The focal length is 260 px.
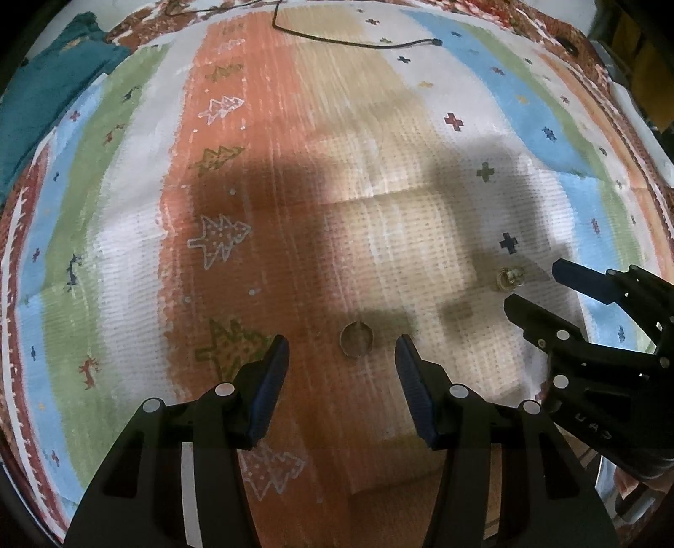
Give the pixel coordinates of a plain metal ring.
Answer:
(356, 339)

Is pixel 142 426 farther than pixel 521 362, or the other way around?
pixel 521 362

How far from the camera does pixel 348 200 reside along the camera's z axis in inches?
6.09

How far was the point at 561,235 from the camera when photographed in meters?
0.15

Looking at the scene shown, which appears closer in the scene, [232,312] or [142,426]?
[142,426]

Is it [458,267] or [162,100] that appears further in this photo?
[162,100]

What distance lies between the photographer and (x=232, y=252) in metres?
0.14

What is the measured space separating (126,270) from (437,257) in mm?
204

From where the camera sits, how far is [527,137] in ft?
0.60

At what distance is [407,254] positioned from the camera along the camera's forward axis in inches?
5.88

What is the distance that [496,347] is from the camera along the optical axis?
0.454 feet

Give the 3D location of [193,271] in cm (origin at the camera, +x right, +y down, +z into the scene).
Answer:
(-8.7, -0.4, 13.6)

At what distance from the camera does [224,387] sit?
76 mm

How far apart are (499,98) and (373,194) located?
0.22 m

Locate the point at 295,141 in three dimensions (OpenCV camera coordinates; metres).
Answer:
(-0.032, -0.096, 0.163)

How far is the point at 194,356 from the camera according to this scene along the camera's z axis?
0.402ft

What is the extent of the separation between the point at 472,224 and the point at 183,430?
18.8 cm

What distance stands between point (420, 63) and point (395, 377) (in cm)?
29.9
